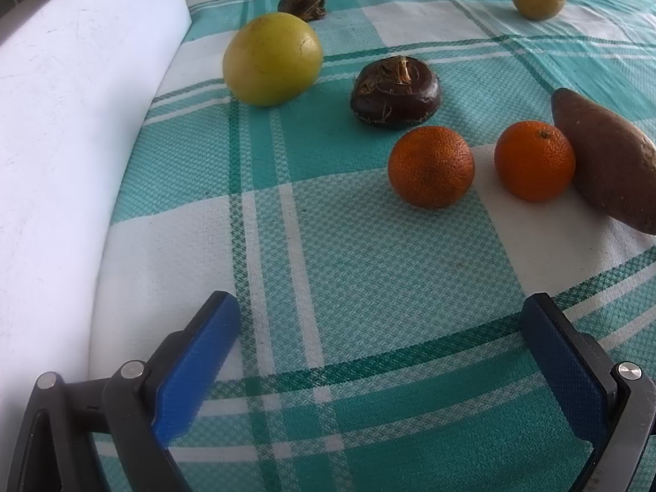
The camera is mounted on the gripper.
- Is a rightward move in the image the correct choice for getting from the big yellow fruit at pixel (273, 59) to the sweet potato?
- yes
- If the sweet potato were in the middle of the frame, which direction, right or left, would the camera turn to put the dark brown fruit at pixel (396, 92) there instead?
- left
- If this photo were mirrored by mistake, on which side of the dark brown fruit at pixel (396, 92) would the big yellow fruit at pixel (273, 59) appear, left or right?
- right
